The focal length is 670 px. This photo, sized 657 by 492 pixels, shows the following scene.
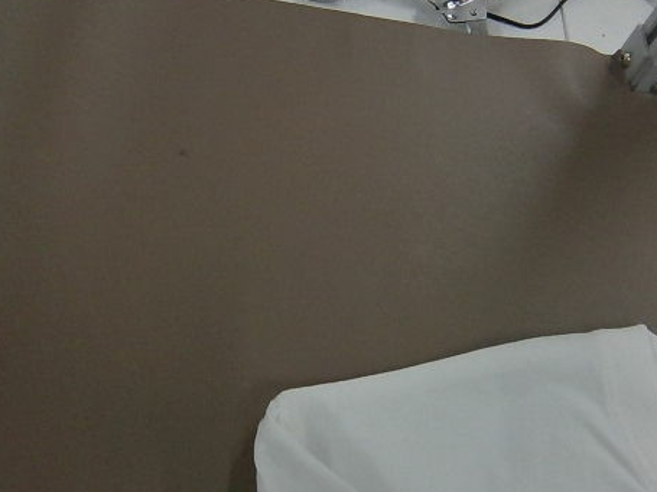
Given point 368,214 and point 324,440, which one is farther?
point 368,214

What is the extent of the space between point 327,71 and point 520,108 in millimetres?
111

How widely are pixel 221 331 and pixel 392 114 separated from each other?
154 mm

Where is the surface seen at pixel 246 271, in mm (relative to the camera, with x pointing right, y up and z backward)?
(-37, -12, -300)

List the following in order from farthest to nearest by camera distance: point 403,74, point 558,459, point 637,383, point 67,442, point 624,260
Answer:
point 403,74 → point 624,260 → point 637,383 → point 558,459 → point 67,442

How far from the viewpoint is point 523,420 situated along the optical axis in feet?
0.932

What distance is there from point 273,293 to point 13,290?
107 millimetres

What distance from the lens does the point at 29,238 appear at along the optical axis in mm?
290

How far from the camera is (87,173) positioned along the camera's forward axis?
0.311 meters

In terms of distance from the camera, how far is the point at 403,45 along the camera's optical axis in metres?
0.390

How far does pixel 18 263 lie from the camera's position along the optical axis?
28.3 cm

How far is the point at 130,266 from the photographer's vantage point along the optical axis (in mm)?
291

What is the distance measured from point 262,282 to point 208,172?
0.208ft

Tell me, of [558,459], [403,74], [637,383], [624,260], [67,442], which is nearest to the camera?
[67,442]

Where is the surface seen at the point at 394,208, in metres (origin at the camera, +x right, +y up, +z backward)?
(0.033, 0.018, -0.331)

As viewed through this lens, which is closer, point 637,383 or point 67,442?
point 67,442

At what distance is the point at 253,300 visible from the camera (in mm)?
293

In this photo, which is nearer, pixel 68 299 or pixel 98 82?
pixel 68 299

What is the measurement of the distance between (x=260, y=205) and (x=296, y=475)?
12.7cm

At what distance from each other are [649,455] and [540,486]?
5.4 centimetres

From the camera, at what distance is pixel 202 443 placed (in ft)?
0.849

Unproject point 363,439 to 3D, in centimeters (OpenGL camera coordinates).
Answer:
(1.4, -7.8, -26.8)

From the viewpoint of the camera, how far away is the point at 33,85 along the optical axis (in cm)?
33.0
